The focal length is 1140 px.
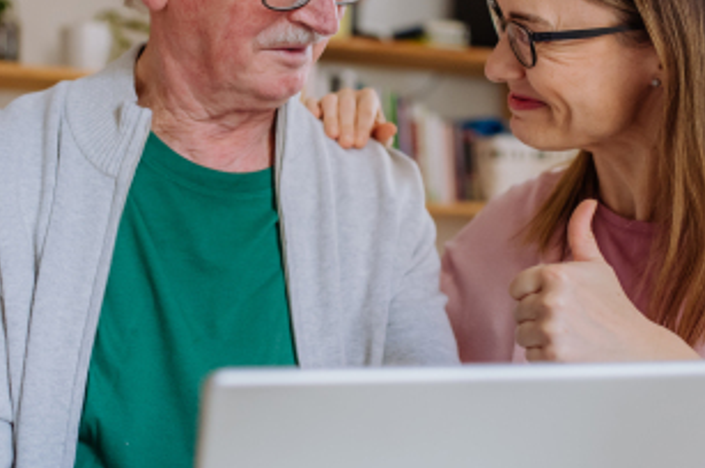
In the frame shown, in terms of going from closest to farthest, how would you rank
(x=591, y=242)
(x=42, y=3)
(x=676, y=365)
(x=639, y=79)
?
(x=676, y=365), (x=591, y=242), (x=639, y=79), (x=42, y=3)

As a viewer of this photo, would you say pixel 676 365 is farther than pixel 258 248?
No

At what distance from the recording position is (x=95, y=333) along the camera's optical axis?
4.05 ft

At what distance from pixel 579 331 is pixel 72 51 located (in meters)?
2.41

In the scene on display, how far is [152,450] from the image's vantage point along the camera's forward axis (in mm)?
1241

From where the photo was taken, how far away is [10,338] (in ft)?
3.81

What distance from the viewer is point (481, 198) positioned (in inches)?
145

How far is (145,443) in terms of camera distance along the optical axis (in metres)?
1.24

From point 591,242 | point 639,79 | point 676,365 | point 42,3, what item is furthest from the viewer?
point 42,3

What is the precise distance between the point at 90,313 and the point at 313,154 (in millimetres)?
362

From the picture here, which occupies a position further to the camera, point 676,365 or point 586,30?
point 586,30

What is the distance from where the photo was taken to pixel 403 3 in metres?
3.94

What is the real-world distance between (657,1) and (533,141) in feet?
0.77

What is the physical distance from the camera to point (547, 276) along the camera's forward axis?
1.07m

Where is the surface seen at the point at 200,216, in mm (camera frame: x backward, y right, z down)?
(-1340, -178, -21)

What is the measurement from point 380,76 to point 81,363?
2.77 m

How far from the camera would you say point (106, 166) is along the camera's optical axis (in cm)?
126

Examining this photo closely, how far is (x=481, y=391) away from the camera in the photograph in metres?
0.62

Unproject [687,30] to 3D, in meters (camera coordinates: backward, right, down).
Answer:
(-1.33, 0.40, -0.24)

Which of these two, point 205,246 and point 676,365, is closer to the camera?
point 676,365

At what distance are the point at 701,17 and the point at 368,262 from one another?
0.50 metres

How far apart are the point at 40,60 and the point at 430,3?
1393mm

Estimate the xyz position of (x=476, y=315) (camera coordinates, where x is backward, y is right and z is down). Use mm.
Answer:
(-1582, 172, 113)
